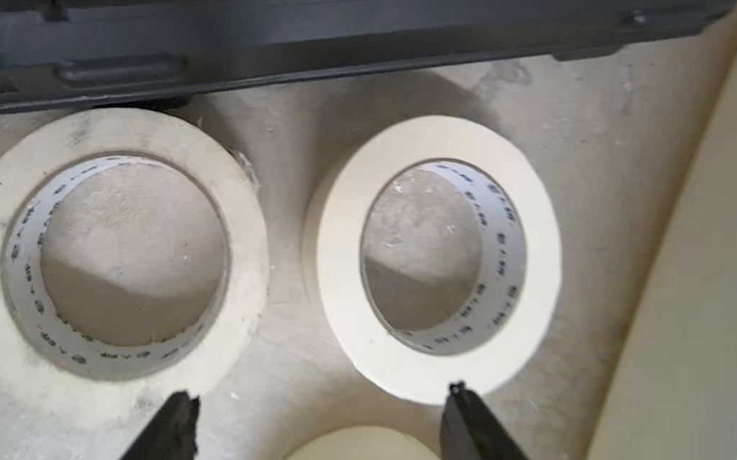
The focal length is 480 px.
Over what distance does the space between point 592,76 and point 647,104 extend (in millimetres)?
41

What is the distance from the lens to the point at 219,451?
229 mm

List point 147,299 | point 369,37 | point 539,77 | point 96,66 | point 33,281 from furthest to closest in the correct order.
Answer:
point 539,77 → point 147,299 → point 33,281 → point 369,37 → point 96,66

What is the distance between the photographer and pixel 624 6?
201 millimetres

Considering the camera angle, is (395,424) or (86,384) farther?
(395,424)

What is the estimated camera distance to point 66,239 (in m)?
0.204

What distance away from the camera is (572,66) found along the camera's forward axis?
28.1 cm

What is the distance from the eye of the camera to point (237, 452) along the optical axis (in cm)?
23.2

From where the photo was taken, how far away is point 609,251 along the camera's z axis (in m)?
0.290

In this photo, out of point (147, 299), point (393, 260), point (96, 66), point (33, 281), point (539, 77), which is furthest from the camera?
point (539, 77)

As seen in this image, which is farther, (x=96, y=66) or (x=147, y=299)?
(x=147, y=299)

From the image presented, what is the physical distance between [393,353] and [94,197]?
0.479 ft

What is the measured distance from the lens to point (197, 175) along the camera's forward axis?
186mm

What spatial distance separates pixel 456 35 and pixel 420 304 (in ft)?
0.421

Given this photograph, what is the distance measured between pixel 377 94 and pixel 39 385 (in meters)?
0.184

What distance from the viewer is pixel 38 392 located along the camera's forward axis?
173 millimetres

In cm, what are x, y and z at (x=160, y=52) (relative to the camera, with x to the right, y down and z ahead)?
(-6.8, -5.4, 14.5)

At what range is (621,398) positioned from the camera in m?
0.268

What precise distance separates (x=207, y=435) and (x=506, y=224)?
16.5cm

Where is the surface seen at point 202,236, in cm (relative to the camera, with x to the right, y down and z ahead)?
(-7.8, 0.2, 22.2)

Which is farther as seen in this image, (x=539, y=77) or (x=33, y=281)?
(x=539, y=77)

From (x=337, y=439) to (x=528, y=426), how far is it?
10.6 cm

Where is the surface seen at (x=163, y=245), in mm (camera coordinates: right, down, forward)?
(-94, 6, 217)
